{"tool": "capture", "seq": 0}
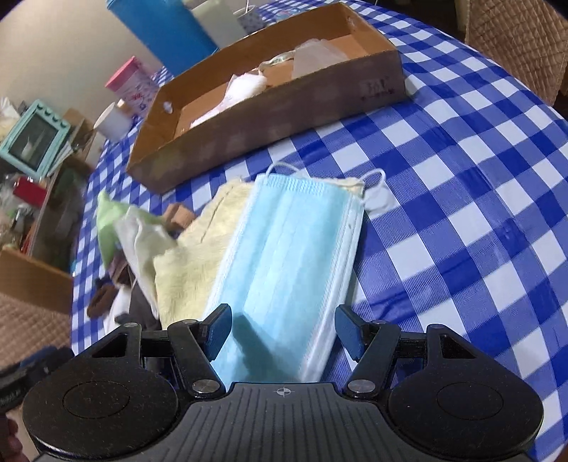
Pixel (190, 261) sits 20 centimeters from the camera.
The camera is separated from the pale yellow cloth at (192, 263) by 20 centimeters.
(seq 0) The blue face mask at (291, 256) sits 18 centimeters from the camera.
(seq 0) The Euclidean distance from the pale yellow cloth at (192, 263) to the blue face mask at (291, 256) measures 8 centimeters.
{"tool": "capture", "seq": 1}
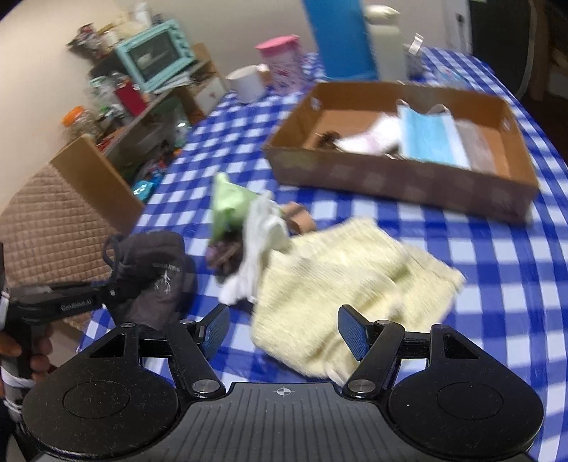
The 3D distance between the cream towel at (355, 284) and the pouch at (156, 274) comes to 21 centimeters.
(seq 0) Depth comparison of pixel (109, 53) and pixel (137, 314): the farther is pixel (109, 53).
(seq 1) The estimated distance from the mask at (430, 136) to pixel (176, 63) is 129 centimeters.
